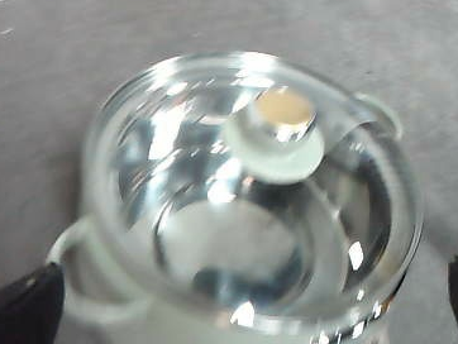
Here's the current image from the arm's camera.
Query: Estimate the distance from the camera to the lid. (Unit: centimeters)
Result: around 52.7cm
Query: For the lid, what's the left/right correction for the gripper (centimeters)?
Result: left by 0.5cm
